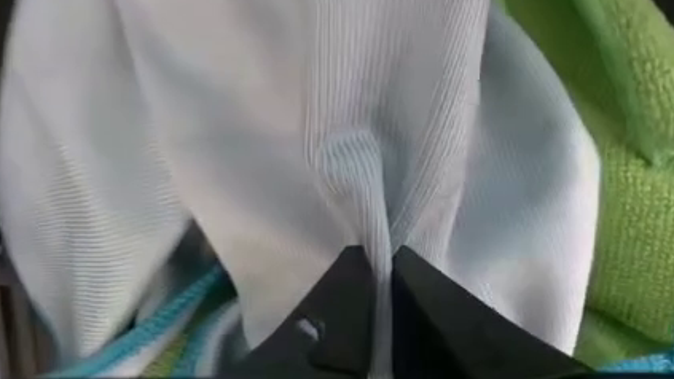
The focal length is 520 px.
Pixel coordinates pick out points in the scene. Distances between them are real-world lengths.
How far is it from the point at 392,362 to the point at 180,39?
0.095 meters

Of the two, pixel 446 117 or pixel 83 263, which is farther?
pixel 83 263

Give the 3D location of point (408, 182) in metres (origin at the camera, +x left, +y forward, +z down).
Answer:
(-0.016, 0.115, -0.002)

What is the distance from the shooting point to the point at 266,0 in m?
0.127

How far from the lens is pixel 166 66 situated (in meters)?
0.135

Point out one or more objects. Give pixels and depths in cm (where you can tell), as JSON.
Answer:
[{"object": "pale towel", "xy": [306, 91]}, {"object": "green towel", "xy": [658, 220], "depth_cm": 12.6}]

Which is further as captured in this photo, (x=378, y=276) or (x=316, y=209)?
(x=316, y=209)

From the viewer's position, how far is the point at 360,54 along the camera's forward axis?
119 millimetres

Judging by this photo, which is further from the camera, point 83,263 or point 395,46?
point 83,263

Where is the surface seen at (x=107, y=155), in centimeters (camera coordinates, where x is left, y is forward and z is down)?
(6.4, 14.4, -1.0)

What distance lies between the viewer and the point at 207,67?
0.132 meters

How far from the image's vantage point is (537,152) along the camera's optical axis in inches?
4.79

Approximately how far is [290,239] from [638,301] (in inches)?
3.55

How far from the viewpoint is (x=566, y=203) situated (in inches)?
4.70

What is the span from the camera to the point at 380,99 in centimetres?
12.0

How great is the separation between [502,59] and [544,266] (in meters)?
0.050

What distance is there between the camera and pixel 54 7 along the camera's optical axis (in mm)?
143
